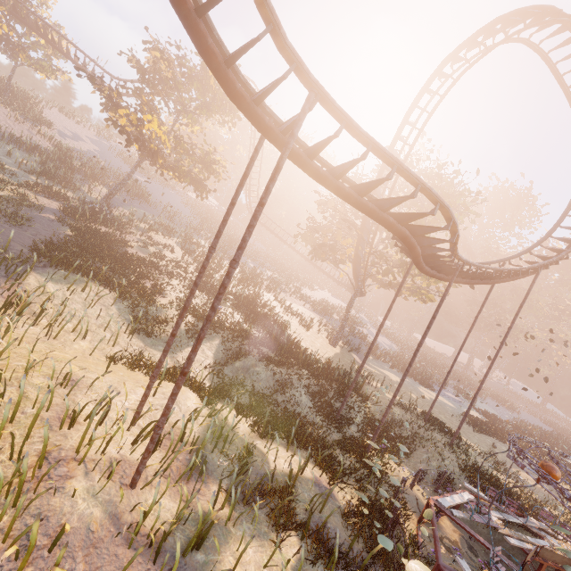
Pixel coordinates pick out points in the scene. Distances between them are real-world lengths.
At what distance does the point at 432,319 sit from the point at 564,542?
9.74 meters

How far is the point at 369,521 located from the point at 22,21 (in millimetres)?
49360

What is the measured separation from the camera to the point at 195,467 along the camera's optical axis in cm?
808

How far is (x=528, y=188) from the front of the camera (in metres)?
59.1

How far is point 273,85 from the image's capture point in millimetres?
5836

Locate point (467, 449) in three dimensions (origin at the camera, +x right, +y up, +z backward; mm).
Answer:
(11079, -9990, -17422)

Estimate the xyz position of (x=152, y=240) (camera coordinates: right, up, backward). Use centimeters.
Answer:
(-1216, 411, -2603)

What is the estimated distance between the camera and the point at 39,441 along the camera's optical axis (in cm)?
616

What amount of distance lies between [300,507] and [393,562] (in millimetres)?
2877

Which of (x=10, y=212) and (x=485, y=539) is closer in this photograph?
(x=485, y=539)

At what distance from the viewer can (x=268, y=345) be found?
1877cm

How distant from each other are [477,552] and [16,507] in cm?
1445

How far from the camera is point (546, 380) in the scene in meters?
21.1

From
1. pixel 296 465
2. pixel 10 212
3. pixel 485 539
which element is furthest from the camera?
pixel 10 212

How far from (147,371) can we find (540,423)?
220ft

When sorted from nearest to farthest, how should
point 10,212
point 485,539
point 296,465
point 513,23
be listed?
point 296,465
point 485,539
point 513,23
point 10,212

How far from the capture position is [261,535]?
22.9 ft

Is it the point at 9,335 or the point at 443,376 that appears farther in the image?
the point at 443,376

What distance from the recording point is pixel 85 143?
132 ft

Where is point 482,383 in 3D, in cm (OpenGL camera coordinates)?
(1157, -575, -1680)

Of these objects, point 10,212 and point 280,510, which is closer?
point 280,510

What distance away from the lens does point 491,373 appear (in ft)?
208

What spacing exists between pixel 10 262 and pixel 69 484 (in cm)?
966
